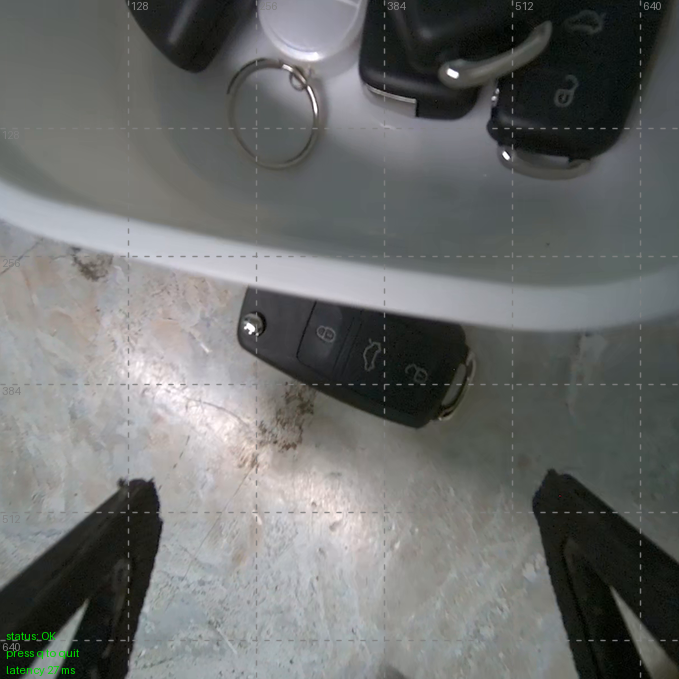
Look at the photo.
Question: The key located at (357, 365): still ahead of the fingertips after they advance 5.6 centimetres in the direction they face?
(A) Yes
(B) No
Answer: B

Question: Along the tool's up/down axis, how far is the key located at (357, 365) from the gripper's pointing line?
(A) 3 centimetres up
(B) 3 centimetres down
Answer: A

